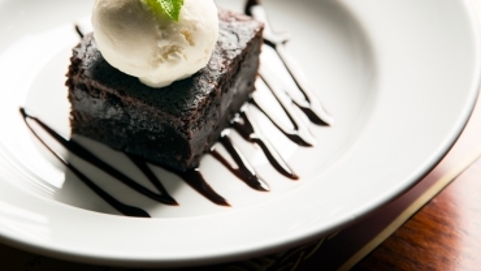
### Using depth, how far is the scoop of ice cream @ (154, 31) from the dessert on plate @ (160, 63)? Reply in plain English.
The direct distance between the scoop of ice cream @ (154, 31) and the dessert on plate @ (160, 63) works out to 0.013 m.

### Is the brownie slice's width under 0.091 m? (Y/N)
Y

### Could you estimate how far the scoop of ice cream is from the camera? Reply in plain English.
The scoop of ice cream sits 0.457 m from the camera.

